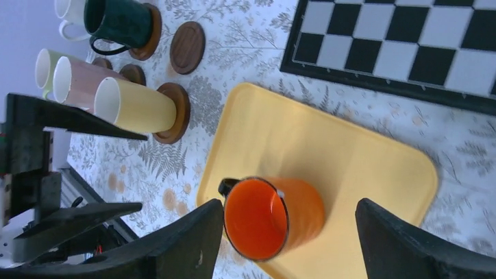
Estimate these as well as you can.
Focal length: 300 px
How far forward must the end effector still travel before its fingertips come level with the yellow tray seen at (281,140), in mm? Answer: ~199 mm.
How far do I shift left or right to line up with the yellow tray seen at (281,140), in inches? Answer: 0.5 in to the left.
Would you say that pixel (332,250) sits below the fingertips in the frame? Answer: Yes.
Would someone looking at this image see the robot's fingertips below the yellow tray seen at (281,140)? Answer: Yes.
